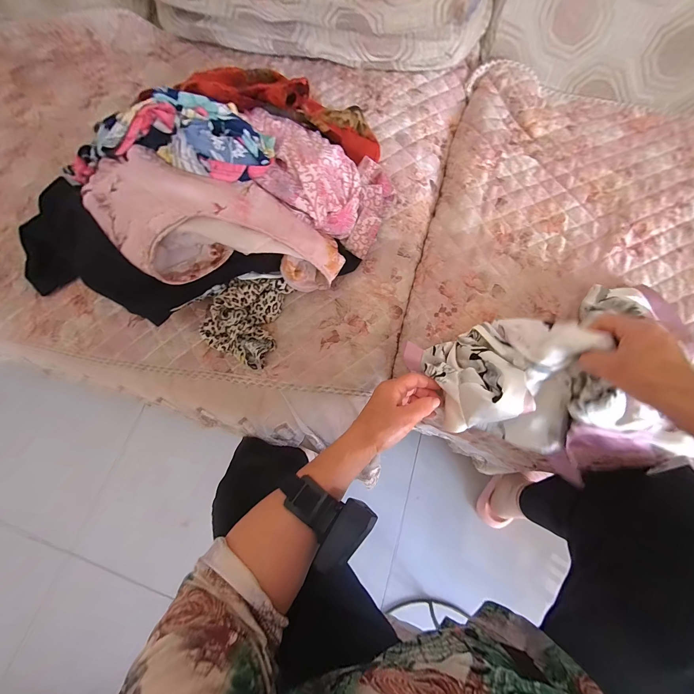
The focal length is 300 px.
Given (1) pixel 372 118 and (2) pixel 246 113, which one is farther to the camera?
(1) pixel 372 118

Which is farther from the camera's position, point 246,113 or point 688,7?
point 688,7

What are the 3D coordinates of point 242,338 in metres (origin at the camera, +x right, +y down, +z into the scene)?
(-0.154, -0.012, 0.434)

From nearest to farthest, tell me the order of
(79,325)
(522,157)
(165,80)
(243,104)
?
(243,104), (79,325), (522,157), (165,80)

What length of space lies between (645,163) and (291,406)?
0.757m

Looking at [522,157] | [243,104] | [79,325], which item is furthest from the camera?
[522,157]

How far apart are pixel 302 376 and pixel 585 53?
834 millimetres

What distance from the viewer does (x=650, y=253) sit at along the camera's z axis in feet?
1.537

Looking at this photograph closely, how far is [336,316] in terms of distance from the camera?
17.89 inches

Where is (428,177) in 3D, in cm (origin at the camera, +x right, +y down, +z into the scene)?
(15.1, -31.4, 54.6)

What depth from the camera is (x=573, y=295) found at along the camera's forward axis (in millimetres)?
443

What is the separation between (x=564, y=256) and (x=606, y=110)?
0.406 metres

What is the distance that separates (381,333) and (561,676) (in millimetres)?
429

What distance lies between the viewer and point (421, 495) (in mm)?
773

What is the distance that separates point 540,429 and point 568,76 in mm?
729

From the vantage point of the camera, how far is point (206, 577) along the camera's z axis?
26.7 cm

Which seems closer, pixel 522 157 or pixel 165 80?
pixel 522 157

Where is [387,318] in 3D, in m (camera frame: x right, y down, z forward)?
(0.064, -0.045, 0.469)

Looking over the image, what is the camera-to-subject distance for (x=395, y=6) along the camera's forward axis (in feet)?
1.628

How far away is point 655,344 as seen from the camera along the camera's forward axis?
271 millimetres

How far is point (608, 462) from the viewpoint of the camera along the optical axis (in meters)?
0.402

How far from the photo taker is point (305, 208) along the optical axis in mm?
387

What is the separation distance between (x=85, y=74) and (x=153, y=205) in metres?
0.700
